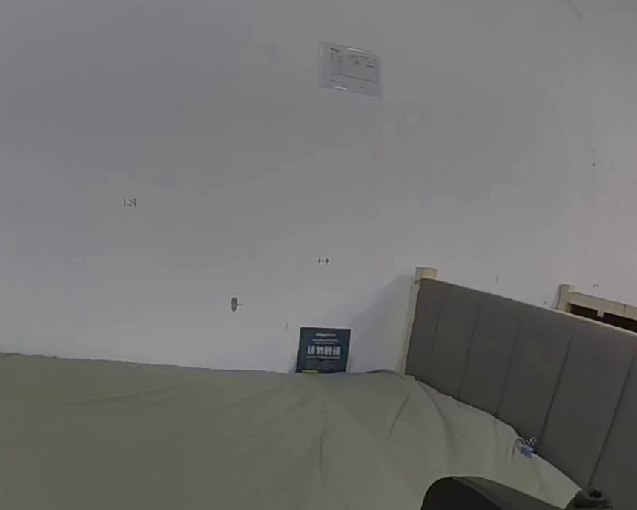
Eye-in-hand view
<question>Any idea how far the surface at (88, 321) is from the surface at (319, 122)? Answer in m. Just the number.</question>
<answer>1.0</answer>
<question>Any idea how far the surface at (280, 168) is from the surface at (228, 12)? Answer in m. Just the number.</question>
<answer>0.5</answer>
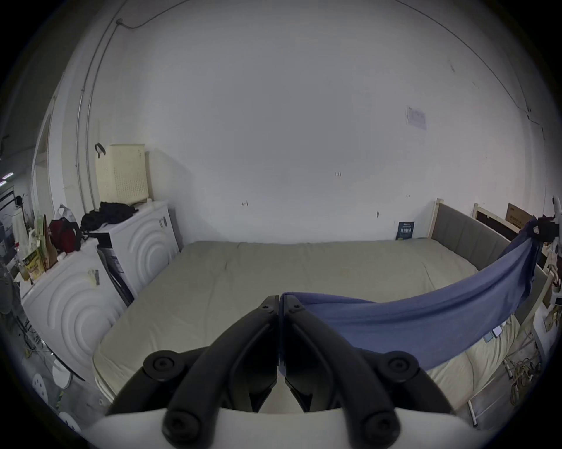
<question>Any idea how far the surface at (383, 239) is from the surface at (250, 233)? Answer in m. Just the number.</question>
<answer>1.1</answer>
<question>Any idea how far the surface at (166, 244) is from the surface at (332, 203)? Answer in m. Just the number.</question>
<answer>1.2</answer>
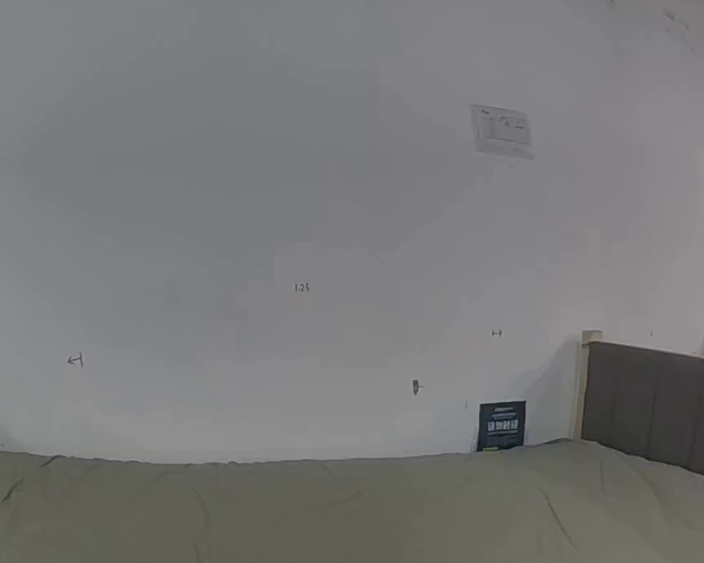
<question>Any idea how far the surface at (137, 525) is from the surface at (45, 28)? Answer in m. Just the number.</question>
<answer>1.5</answer>
<question>Any idea how far the surface at (339, 17) is from the surface at (515, 149)? Answer in m. Just the number.</question>
<answer>0.7</answer>
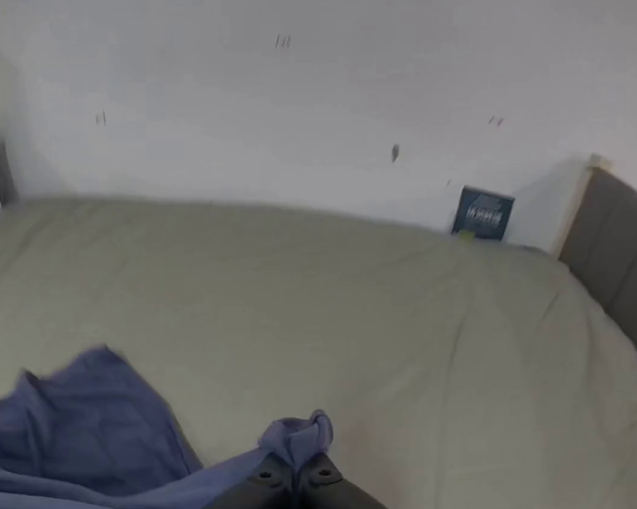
<question>Any idea how far the surface at (146, 491) is from the surface at (496, 411)? Answer in m. Just the number.</question>
<answer>0.5</answer>
<question>Any idea how far the surface at (557, 379) is from the surface at (68, 329)? Answer in m. Just the number.</question>
<answer>0.9</answer>
